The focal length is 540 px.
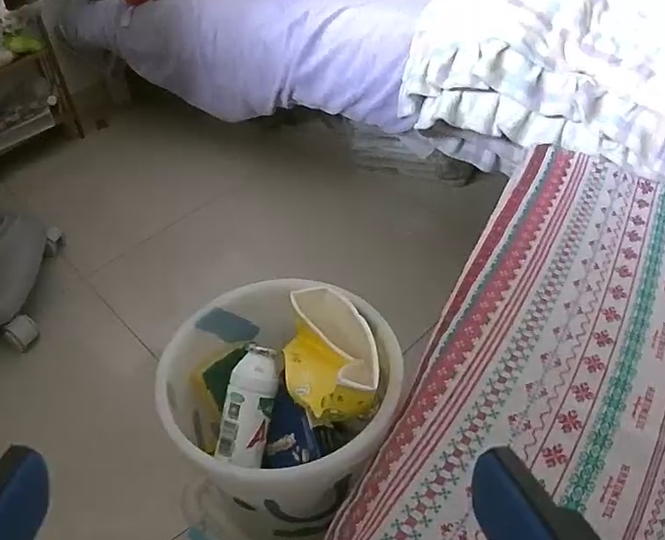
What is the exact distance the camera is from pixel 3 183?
4.592 ft

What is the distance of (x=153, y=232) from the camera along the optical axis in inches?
42.90

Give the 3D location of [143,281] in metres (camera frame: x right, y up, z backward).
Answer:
(-0.349, -0.020, -0.966)

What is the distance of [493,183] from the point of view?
110.0 cm

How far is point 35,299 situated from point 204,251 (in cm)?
35.4

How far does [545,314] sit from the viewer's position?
0.396 m

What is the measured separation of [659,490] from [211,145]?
50.74 inches

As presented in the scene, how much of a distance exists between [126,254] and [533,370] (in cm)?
88.3

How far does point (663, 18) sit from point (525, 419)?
0.512 meters

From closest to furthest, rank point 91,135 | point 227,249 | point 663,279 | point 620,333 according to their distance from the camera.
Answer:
point 620,333 → point 663,279 → point 227,249 → point 91,135

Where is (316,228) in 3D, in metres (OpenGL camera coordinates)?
(-0.030, 0.081, -1.040)

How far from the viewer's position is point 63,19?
1.428 meters

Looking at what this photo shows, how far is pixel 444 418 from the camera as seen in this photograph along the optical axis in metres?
0.337

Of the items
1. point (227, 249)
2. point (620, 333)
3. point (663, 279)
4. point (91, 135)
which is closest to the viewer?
point (620, 333)

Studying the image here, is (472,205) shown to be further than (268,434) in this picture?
Yes

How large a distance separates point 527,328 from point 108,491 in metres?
0.567

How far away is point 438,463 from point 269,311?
0.705 ft

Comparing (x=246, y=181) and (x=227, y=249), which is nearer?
(x=227, y=249)

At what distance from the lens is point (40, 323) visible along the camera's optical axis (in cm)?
90.3

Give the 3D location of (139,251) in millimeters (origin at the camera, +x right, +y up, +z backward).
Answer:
(-385, 39, -1039)

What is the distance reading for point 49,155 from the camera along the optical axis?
150.1cm

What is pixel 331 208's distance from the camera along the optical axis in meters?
1.081

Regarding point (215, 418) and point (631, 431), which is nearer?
point (631, 431)
